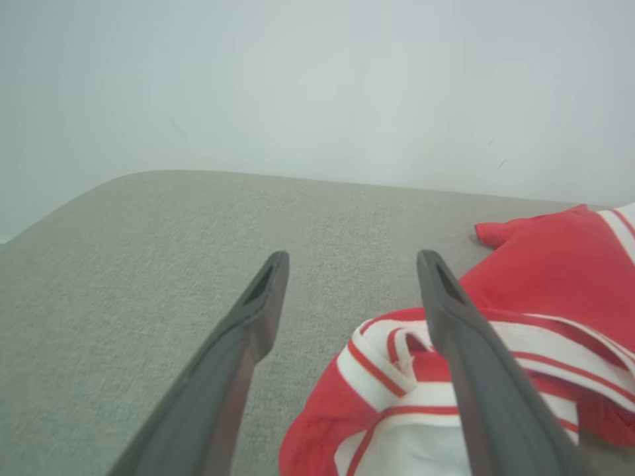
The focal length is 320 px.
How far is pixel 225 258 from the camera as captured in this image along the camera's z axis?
279 millimetres

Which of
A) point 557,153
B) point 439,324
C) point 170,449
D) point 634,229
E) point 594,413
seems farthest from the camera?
point 557,153

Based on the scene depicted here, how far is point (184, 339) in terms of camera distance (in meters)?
0.212

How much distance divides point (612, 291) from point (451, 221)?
0.180m

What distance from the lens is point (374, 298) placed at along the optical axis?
23.8 cm

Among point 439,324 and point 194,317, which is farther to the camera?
point 194,317

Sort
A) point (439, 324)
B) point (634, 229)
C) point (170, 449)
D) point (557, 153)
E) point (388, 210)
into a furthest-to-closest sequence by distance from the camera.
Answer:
point (557, 153), point (388, 210), point (634, 229), point (439, 324), point (170, 449)

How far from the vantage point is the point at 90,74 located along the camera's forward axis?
1.862 ft

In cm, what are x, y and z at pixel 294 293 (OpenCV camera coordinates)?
(-1.7, 4.2, 24.3)

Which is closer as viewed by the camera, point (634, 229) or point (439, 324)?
point (439, 324)

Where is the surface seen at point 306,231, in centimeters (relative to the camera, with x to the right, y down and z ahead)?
(-1.0, -0.7, 31.5)

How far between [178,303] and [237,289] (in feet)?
0.136

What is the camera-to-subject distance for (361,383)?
5.13 inches

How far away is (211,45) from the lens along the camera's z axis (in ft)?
1.725

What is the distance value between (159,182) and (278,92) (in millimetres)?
249

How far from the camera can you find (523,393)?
0.056 meters

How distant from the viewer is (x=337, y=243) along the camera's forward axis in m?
0.297

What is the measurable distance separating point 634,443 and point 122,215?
1.458 ft

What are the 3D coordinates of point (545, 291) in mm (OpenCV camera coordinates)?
(140, 33, 181)

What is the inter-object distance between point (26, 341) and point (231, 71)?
473 millimetres

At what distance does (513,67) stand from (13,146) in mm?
914

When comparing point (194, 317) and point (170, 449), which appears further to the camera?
point (194, 317)

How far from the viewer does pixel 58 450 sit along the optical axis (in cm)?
16.1
